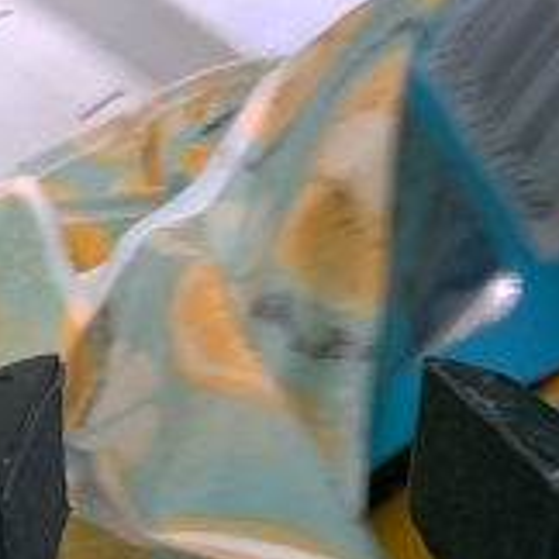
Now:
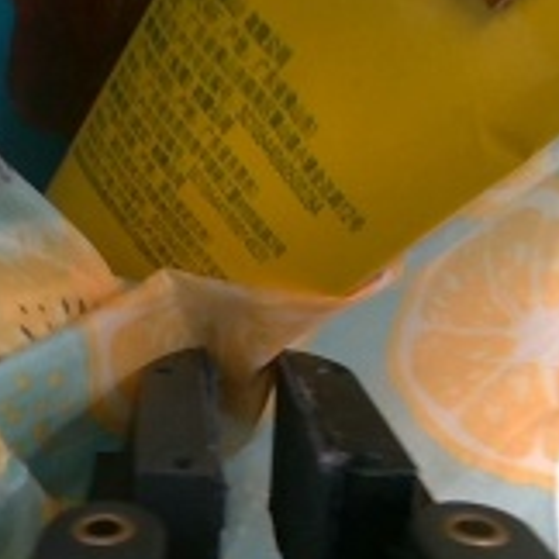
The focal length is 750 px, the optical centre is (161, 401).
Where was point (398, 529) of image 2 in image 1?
on the gripper
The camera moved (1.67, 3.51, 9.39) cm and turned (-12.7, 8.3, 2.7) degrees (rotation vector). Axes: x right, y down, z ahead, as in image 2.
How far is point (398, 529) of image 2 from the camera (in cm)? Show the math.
In image 1: it moves with the camera, so can't triangulate
Depth by eye ≈ 7.6 cm
